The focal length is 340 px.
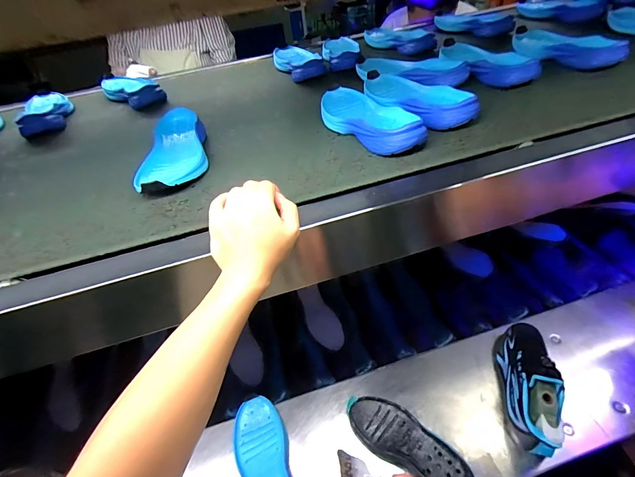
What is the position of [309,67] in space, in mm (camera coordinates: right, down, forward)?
(-18, -360, 708)

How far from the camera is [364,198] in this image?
405 millimetres

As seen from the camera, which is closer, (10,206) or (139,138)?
(10,206)

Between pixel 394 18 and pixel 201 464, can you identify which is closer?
pixel 201 464

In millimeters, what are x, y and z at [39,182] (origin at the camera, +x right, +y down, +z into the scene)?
(-438, -88, 530)

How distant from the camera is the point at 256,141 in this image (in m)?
0.57

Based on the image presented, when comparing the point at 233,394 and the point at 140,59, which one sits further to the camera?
the point at 140,59

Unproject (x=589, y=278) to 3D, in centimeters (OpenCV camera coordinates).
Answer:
(65.2, 9.5, 80.6)

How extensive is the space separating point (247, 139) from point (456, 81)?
38.1cm

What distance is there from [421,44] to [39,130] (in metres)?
0.83

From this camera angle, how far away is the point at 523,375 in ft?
1.81

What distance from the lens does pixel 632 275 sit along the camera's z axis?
2.578ft

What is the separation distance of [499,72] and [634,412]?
620mm

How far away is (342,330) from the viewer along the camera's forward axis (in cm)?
75.8

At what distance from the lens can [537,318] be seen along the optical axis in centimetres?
70.1

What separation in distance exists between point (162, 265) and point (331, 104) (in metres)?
0.40

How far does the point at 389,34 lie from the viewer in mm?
848

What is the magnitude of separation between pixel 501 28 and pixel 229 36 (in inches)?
34.55

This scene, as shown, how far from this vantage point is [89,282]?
0.33 meters

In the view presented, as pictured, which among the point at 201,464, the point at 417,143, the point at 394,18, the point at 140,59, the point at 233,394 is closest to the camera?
the point at 417,143

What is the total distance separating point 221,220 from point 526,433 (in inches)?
21.93

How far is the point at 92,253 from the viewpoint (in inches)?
15.44

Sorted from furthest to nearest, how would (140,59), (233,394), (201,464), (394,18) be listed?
(394,18) → (140,59) → (233,394) → (201,464)
